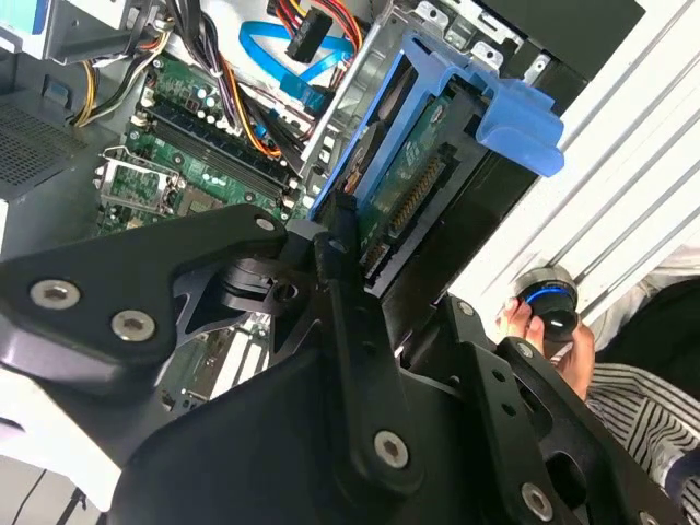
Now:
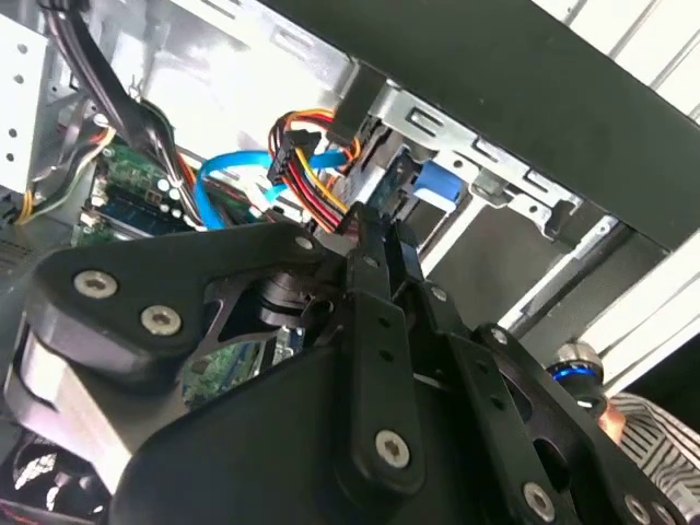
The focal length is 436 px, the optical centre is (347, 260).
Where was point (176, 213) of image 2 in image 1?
[210, 120]
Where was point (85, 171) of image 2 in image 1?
[137, 80]
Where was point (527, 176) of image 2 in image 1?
[482, 17]
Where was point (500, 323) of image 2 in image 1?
hidden
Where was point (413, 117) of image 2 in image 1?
out of view
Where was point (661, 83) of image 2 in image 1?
hidden
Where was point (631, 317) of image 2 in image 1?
[602, 243]
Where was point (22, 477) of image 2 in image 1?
hidden
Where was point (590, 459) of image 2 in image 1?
on the gripper
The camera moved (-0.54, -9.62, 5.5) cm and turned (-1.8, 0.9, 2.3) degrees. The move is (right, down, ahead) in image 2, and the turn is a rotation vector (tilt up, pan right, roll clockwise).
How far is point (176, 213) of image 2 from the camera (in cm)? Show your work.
Same point in image 1: (210, 120)
Lens distortion: small
Without the rotation = (210, 120) rotated by (1.8, -0.9, -2.3) degrees = (195, 110)
Parallax in y = 110 - 213 = -103 px
Pixels from centre = 110 - 260 = -150 px
Depth = (focal length * move down - pixels from centre * move ahead) / parallax = (436 * (-9.62) - (-150) * 5.5) / (-103) = (-4194.32 - (-825)) / (-103) = -3369.32 / (-103) = 32.7 cm
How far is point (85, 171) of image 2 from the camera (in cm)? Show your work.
Same point in image 1: (137, 80)
Lens distortion: small
Without the rotation = (137, 80) rotated by (1.8, -0.9, -2.3) degrees = (118, 71)
Parallax in y = 71 - 171 = -100 px
Pixels from centre = 71 - 260 = -189 px
Depth = (focal length * move down - pixels from centre * move ahead) / parallax = (436 * (-9.62) - (-189) * 5.5) / (-100) = (-4194.32 - (-1039.5)) / (-100) = -3154.82 / (-100) = 31.5 cm
